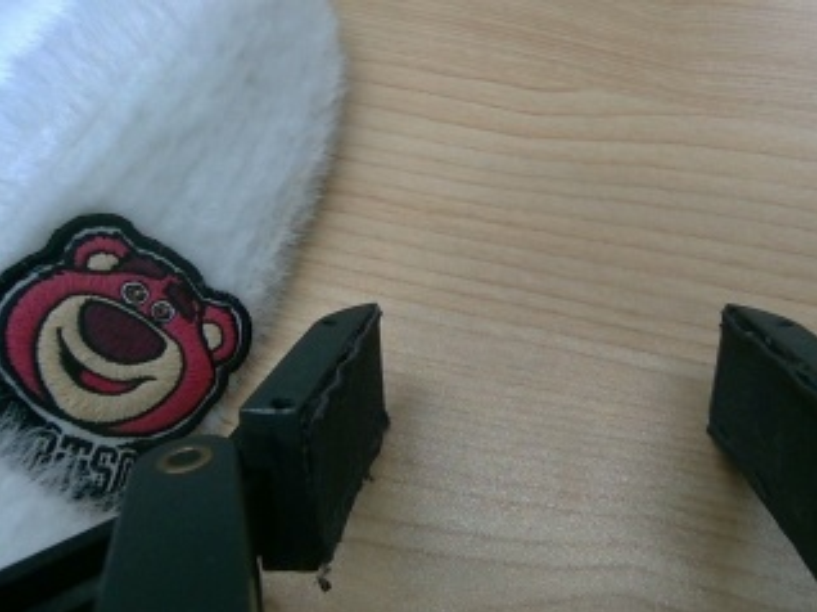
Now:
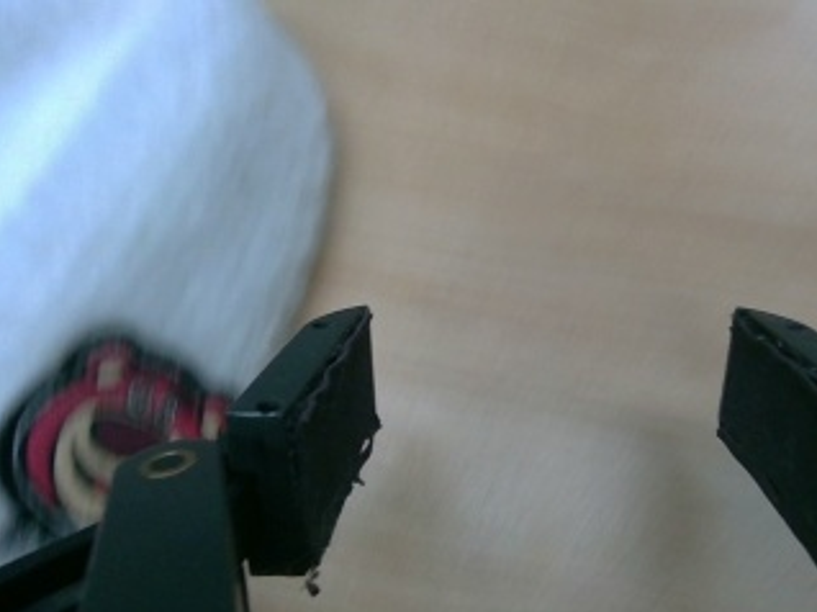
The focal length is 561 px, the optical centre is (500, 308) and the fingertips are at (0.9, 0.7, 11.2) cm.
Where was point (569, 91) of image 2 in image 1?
[589, 24]
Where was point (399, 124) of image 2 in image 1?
[413, 51]
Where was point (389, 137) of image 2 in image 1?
[402, 63]
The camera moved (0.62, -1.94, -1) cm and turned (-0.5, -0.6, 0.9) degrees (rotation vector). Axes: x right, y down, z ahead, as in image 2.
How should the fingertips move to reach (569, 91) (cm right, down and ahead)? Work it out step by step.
Same point in image 1: (589, 24)
Lens distortion: small
Without the rotation = (589, 24) rotated by (0.5, 0.6, -0.9) degrees = (591, 16)
Parallax in y = 16 − 91 = -75 px
Pixels from centre = 16 − 308 = -292 px
Depth = (focal length × move down − pixels from centre × move ahead) / parallax = (561 × (-1.94) − (-292) × (-1)) / (-75) = (-1088.34 − 292) / (-75) = -1380.34 / (-75) = 18.4 cm
Right of the camera = (x − centre x) × depth / focal length = (569 − 500) × 18.4 / 561 = 2.3 cm
Down from the camera = (y − centre y) × depth / focal length = (91 − 308) × 18.4 / 561 = -7.1 cm
Offset = (right, down, depth) − fingertips = (2.3, -7.1, 18.4) − (0.9, 0.7, 11.2) = (1.4, -7.8, 7.2) cm
Between the fingers? no
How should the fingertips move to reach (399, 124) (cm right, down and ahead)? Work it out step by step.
Same point in image 1: (413, 51)
Lens distortion: small
Without the rotation = (413, 51) rotated by (0.5, 0.6, -0.9) degrees = (415, 47)
Parallax in y = 47 − 124 = -77 px
Pixels from centre = 47 − 308 = -261 px
Depth = (focal length × move down − pixels from centre × move ahead) / parallax = (561 × (-1.94) − (-261) × (-1)) / (-77) = (-1088.34 − 261) / (-77) = -1349.34 / (-77) = 17.5 cm
Right of the camera = (x − centre x) × depth / focal length = (399 − 500) × 17.5 / 561 = -3.2 cm
Down from the camera = (y − centre y) × depth / focal length = (124 − 308) × 17.5 / 561 = -5.7 cm
Offset = (right, down, depth) − fingertips = (-3.2, -5.7, 17.5) − (0.9, 0.7, 11.2) = (-4.1, -6.4, 6.3) cm
Between the fingers? no
